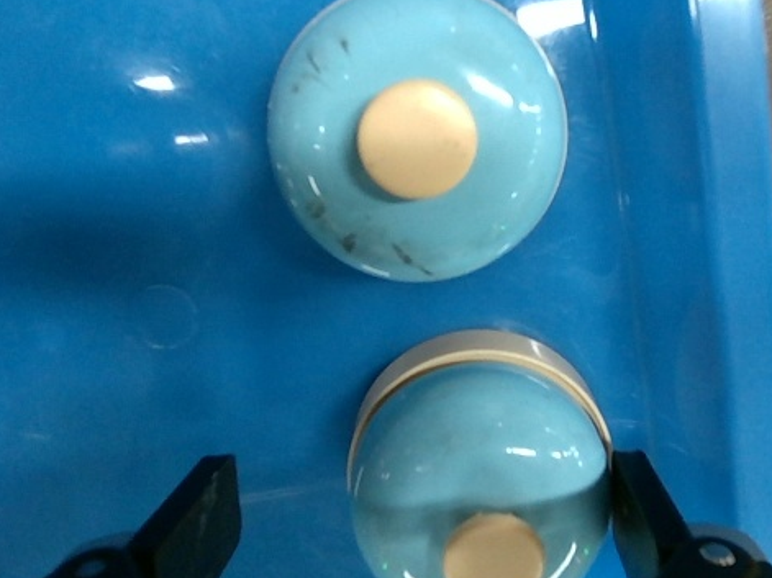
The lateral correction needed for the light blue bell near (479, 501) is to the right.
